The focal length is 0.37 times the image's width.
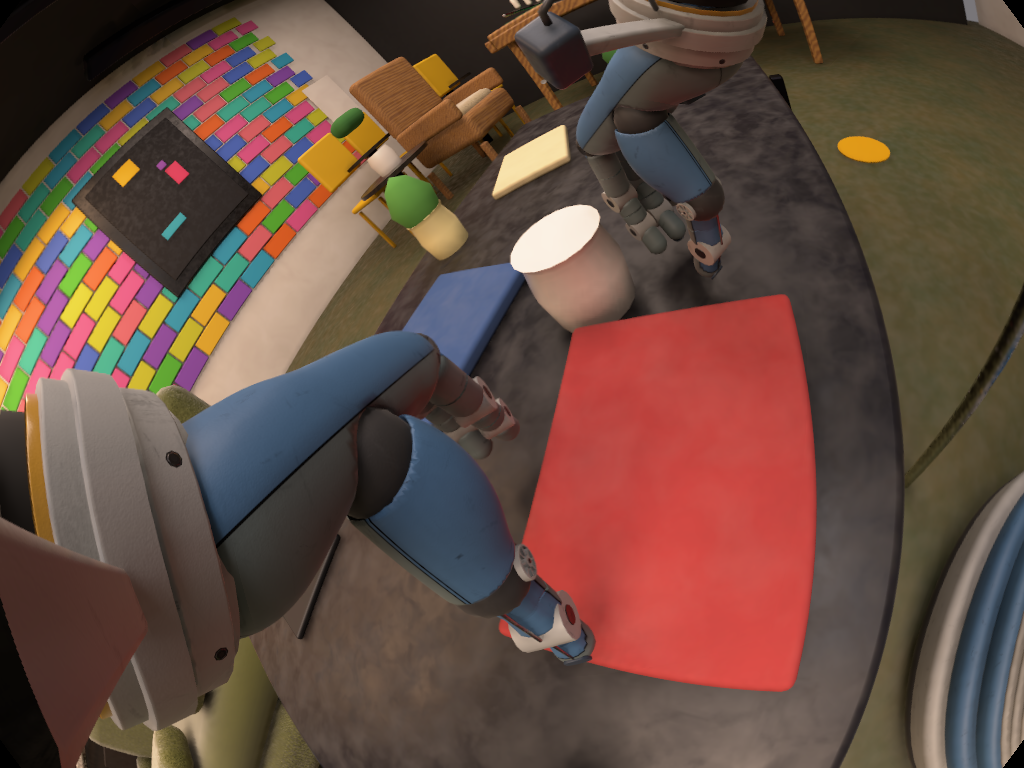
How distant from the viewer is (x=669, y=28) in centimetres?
10.4

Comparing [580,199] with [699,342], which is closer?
[699,342]

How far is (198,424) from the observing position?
69mm

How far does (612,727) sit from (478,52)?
203.24 inches

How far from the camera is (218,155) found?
224.8cm

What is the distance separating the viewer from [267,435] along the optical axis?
0.248 ft

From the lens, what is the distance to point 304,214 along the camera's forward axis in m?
3.05

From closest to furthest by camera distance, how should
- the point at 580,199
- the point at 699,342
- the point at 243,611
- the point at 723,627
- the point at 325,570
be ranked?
the point at 243,611
the point at 723,627
the point at 699,342
the point at 325,570
the point at 580,199

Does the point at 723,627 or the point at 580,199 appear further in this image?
the point at 580,199

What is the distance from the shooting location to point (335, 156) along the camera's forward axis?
2405mm

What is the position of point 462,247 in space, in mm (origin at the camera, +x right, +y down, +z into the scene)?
(-104, -286, 748)

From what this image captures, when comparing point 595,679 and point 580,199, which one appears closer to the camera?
point 595,679

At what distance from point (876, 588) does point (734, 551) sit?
11.1 centimetres

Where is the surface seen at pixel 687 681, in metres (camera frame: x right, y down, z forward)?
(0.106, 0.180, 0.159)

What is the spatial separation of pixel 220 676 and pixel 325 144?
3.34 metres

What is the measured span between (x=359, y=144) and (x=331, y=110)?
980 millimetres

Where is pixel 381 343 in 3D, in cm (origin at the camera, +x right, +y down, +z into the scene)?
(-5.5, -1.7, 15.1)

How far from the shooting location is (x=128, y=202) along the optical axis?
1.66 m

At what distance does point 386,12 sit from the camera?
9.186ft

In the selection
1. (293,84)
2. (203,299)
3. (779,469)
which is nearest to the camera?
(779,469)

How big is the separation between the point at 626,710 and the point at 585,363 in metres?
0.29

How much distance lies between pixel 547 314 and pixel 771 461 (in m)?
0.32

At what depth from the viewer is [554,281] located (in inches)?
13.71
